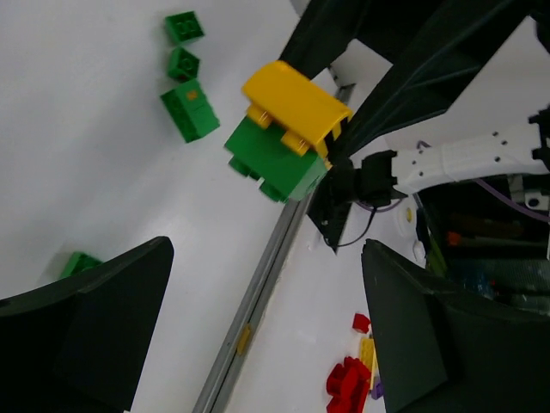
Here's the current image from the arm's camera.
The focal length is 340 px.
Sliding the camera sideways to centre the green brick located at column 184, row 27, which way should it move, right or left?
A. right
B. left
B.
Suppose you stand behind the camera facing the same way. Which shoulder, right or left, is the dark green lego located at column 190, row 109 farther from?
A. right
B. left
A.
